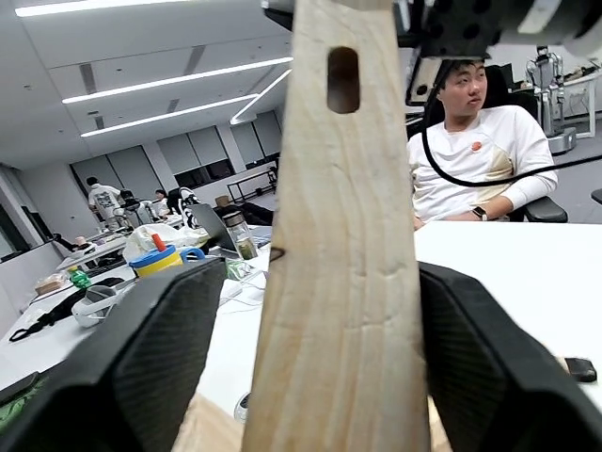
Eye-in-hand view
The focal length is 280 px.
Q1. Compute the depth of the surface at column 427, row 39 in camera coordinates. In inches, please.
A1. 6.4 inches.

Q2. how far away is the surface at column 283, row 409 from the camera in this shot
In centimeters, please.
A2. 6.2 centimeters.

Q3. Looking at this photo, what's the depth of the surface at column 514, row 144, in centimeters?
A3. 104.2 centimeters.

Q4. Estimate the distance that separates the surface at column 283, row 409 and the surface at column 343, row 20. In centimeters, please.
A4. 11.3 centimeters.

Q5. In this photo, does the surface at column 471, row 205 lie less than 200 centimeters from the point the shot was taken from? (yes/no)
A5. Yes.

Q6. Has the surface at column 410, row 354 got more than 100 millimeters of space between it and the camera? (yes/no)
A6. No.

